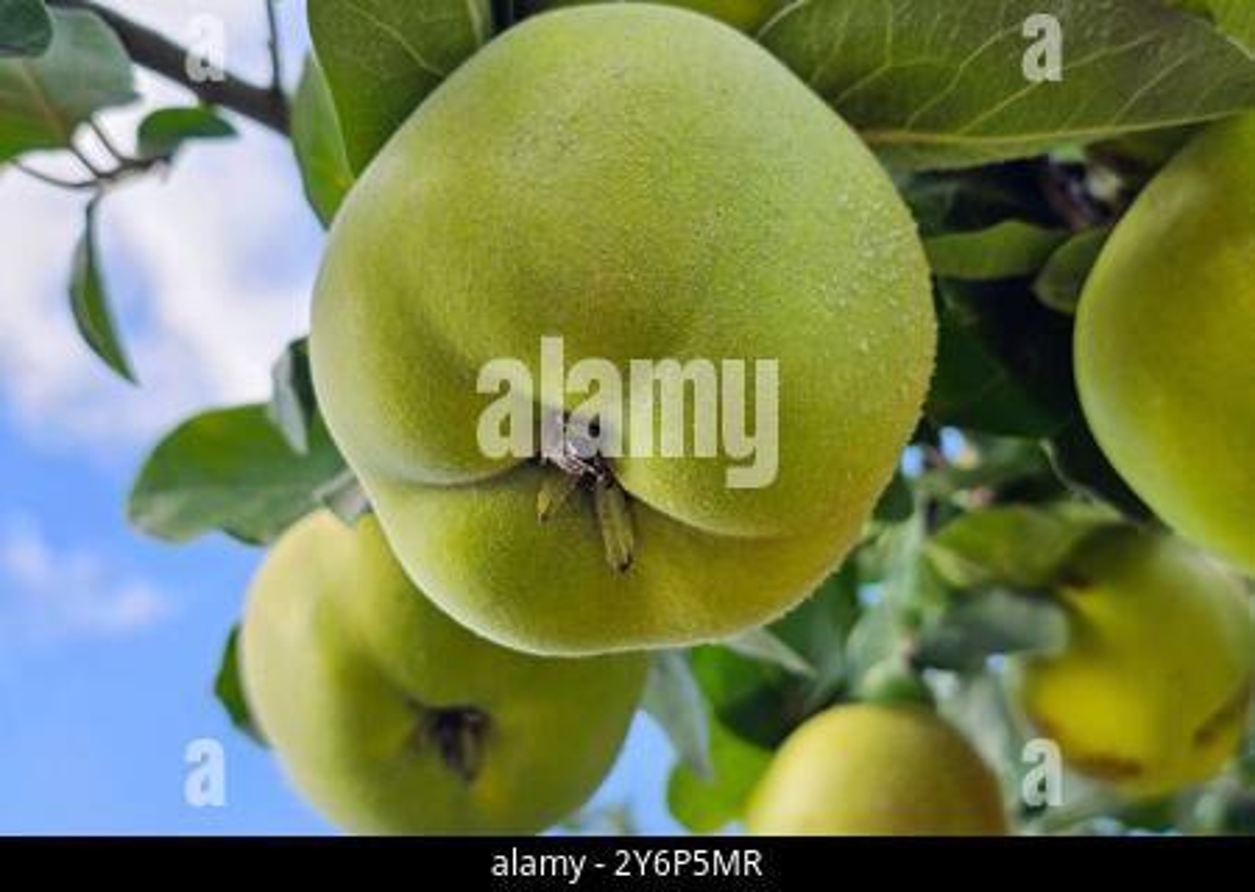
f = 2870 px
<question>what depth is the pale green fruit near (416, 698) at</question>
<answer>About 0.562 meters from the camera.</answer>
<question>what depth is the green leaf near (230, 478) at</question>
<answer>About 0.645 meters from the camera.</answer>
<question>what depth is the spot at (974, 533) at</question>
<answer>About 0.680 meters from the camera.</answer>
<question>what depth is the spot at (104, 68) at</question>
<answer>About 0.571 meters from the camera.</answer>
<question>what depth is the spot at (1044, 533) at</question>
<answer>About 0.669 meters from the camera.</answer>
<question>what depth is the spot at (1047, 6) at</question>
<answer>About 0.457 meters from the camera.</answer>
